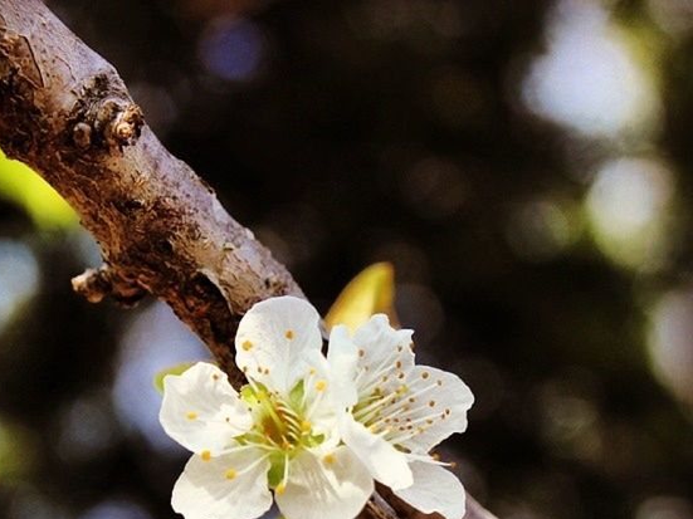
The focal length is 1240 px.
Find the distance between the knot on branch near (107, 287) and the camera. 10.9 centimeters
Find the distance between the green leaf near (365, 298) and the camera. 13.0 centimeters
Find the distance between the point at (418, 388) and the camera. 10.9 centimeters
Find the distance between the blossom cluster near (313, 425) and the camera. 10.6 centimeters
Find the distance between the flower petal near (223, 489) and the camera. 10.5 centimeters
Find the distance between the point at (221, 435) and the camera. 10.6 centimeters
